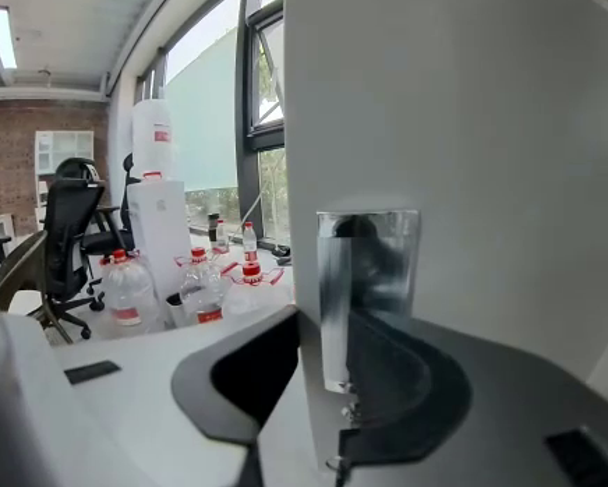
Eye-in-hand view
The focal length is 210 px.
What's the distance from my viewpoint to the locker door near column 472, row 126?
approximately 64 millimeters
What's the distance from my viewpoint to the surface at column 180, row 49?
approximately 1517 millimeters
What's the distance from my viewpoint to the surface at column 226, row 311?
approximately 734 millimeters
What's the distance from my viewpoint to the surface at column 371, row 299?
approximately 97 millimeters
What's the distance from my viewpoint to the surface at column 439, row 119?
approximately 68 millimeters
What's the distance from my viewpoint to the surface at column 214, row 240?
approximately 1213 millimeters
